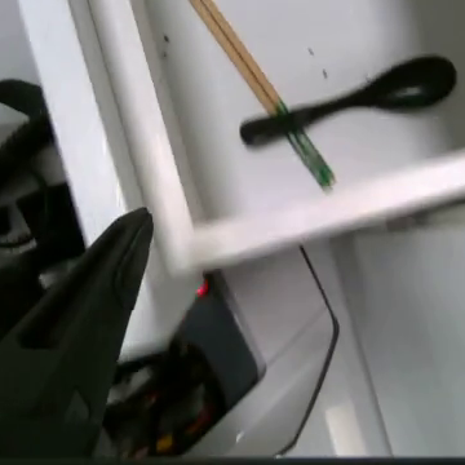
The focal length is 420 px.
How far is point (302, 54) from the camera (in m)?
0.34
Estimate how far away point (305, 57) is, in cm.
33.8
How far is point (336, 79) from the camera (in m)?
0.34
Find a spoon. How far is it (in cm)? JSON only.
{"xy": [415, 84], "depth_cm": 32.3}
